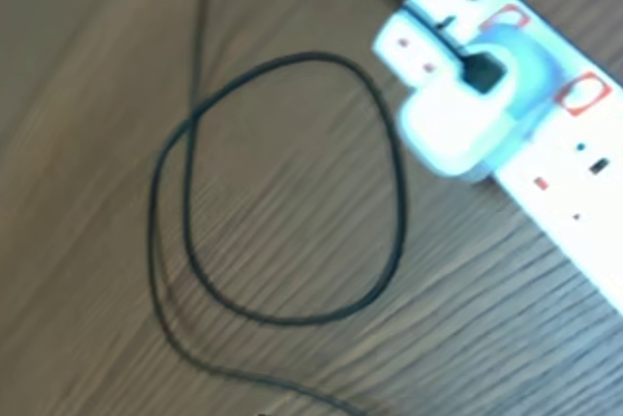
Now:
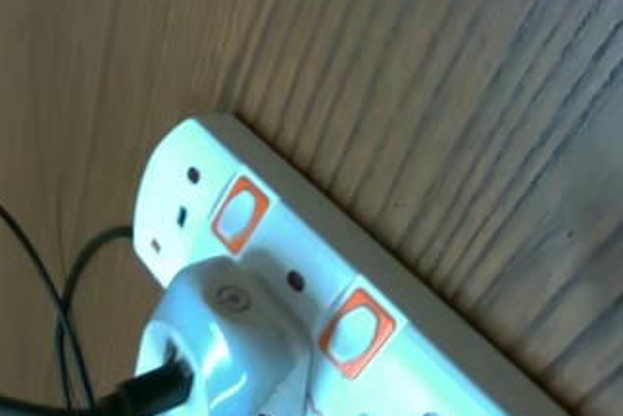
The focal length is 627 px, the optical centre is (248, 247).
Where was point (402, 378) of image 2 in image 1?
[613, 115]
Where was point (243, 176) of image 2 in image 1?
[511, 3]
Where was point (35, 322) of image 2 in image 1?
[134, 143]
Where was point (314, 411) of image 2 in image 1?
[529, 142]
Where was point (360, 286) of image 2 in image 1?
[594, 66]
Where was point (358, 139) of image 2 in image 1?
[593, 2]
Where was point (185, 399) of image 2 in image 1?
[495, 85]
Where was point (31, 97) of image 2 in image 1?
out of view
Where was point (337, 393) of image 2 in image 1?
[558, 127]
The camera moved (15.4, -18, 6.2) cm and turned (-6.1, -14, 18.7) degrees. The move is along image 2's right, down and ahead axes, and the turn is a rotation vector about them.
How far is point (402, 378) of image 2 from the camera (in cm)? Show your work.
Same point in image 1: (613, 115)
Lens distortion: small
Corrected for the turn = (613, 115) rotated by (6.1, 14, -18.7) degrees = (783, -157)
Parallax in y = -157 - 378 = -535 px
Pixels from centre = -157 - 247 = -404 px
Depth = (focal length * move down - pixels from centre * move ahead) / parallax = (627 * (-18) - (-404) * 6.2) / (-535) = (-11286 - (-2504.8)) / (-535) = -8781.2 / (-535) = 16.4 cm
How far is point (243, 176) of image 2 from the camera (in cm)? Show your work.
Same point in image 1: (511, 3)
Lens distortion: small
Corrected for the turn = (511, 3) rotated by (6.1, 14, -18.7) degrees = (607, -232)
Parallax in y = -232 - 176 = -408 px
Pixels from centre = -232 - 247 = -479 px
Depth = (focal length * move down - pixels from centre * move ahead) / parallax = (627 * (-18) - (-479) * 6.2) / (-408) = (-11286 - (-2969.8)) / (-408) = -8316.2 / (-408) = 20.4 cm
